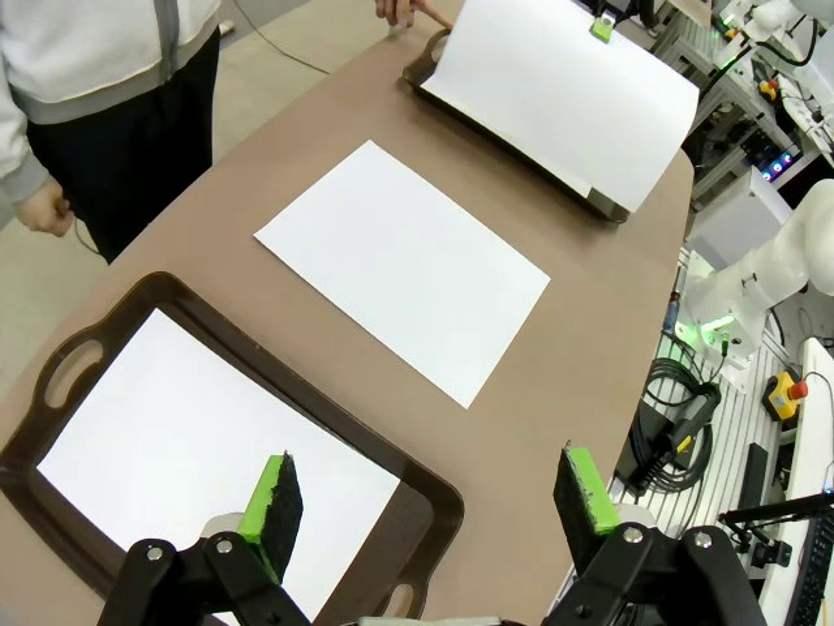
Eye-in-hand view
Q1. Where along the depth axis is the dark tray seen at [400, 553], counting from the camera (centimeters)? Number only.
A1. 40.7

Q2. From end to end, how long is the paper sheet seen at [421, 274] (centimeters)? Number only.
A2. 29.5

